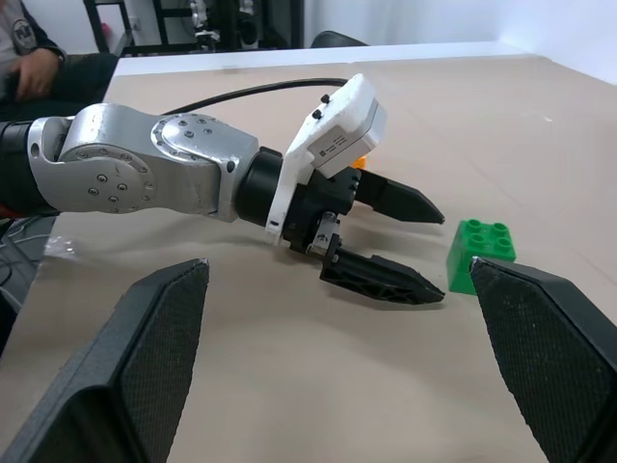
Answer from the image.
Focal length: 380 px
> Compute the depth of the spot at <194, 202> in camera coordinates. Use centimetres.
Maybe 23.4 cm.
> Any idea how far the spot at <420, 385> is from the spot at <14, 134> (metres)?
I'd say 0.274 m.
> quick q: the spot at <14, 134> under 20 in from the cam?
Yes
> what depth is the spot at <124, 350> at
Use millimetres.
Around 60 mm.
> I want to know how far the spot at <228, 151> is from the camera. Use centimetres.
It's roughly 22.8 cm from the lens.
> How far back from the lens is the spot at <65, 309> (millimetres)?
Somewhere near 236 mm.
